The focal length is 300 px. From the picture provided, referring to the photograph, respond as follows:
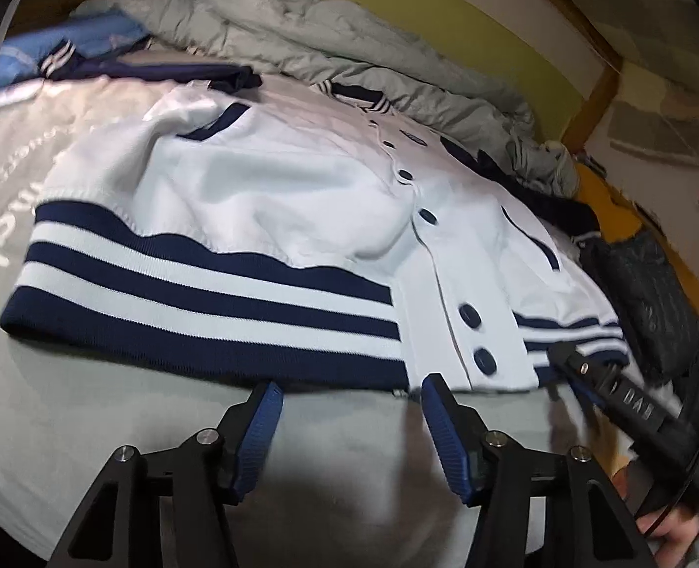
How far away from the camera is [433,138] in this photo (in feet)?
2.060

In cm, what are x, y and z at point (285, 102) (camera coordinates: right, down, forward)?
(-9.9, -28.6, 40.8)

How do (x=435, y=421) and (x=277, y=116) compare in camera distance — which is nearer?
(x=435, y=421)

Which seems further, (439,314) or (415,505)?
(439,314)

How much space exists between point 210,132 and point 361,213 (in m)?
0.139

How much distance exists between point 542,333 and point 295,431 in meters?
0.207

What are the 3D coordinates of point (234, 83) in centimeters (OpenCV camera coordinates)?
(-16.3, -28.8, 34.0)

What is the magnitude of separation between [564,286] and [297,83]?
0.644m

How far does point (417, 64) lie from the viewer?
0.640 meters

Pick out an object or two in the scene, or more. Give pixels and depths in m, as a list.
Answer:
- white jacket (279,190): 0.184 m
- rumpled grey duvet (328,42): 0.570 m

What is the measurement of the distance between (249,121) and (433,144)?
0.450m

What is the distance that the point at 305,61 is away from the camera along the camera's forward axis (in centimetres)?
58.6

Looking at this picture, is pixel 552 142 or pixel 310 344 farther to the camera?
pixel 552 142

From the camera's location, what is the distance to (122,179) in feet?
0.368

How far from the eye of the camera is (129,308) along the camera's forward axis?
0.298ft

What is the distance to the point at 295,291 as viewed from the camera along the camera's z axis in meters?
0.136

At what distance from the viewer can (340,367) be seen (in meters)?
0.122

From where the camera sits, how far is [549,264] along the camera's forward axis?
309mm
